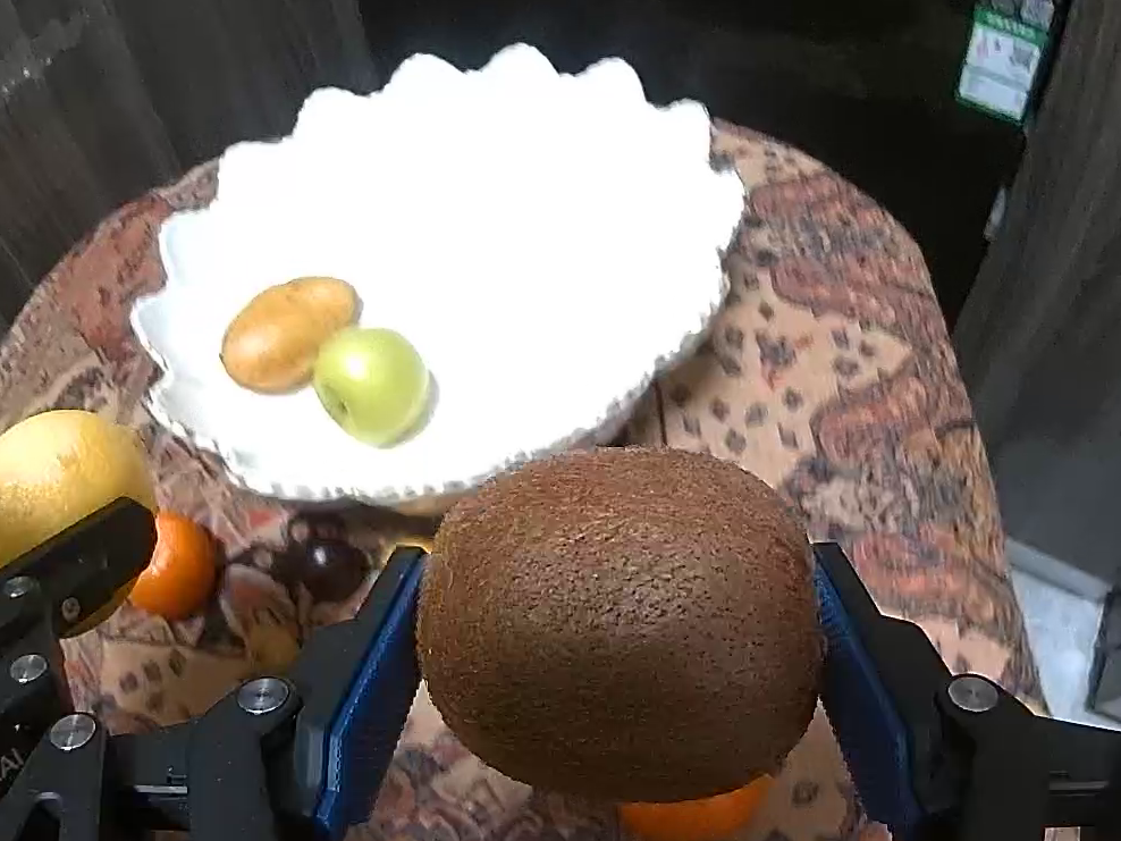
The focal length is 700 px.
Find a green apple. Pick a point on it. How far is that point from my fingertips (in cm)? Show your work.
Where the fingertips would meet: at (620, 564), depth ≈ 12.9 cm
Green apple: at (370, 385), depth ≈ 26.7 cm
Forward = object depth − fingertip depth = 26.7 − 12.9 = 13.8 cm
Right of the fingertips ≈ -9.9 cm
Down from the fingertips ≈ -3.1 cm
Total distance = √(forward² + right² + down²) = √(13.8² + (-9.9)² + (-3.1)²) = 17.3 cm
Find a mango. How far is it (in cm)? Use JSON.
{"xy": [288, 334], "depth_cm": 29.4}
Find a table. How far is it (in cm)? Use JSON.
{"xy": [833, 385], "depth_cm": 30.3}
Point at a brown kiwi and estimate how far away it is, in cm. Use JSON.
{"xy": [620, 623], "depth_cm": 7.9}
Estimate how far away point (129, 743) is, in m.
0.060
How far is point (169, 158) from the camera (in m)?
0.523
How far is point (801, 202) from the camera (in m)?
0.380
